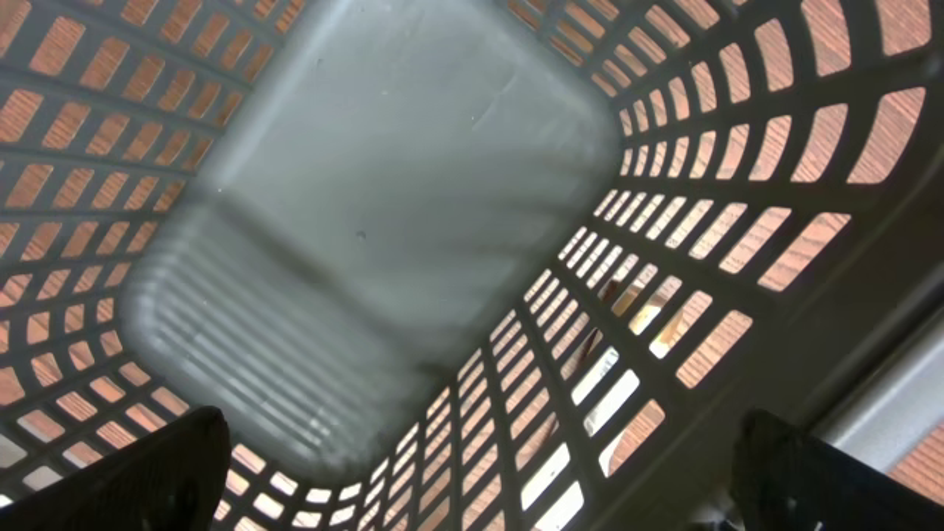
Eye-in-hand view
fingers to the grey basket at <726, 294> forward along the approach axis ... 2.5 inches
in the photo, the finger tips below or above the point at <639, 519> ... above
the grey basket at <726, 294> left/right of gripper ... right
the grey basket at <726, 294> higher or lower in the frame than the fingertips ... higher
